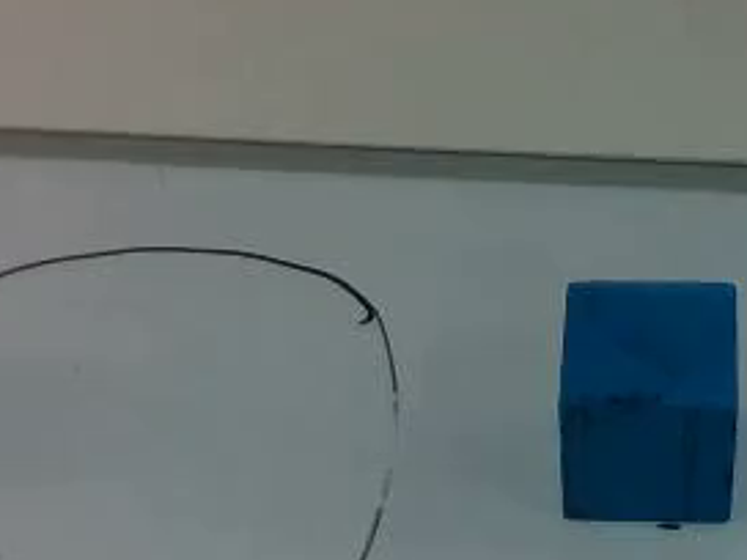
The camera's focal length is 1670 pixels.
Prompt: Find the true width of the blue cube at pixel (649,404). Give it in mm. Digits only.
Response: 49

